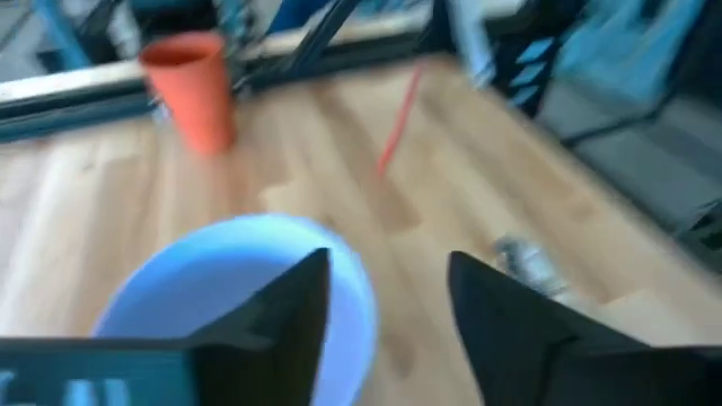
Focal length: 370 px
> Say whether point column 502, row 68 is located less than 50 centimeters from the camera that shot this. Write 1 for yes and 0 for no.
0
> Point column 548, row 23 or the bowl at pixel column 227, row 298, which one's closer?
The bowl at pixel column 227, row 298
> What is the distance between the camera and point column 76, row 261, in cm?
32 centimeters
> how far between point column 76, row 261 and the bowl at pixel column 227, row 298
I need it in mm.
171 millimeters
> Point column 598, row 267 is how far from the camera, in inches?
12 inches
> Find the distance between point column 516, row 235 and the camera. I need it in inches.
13 inches
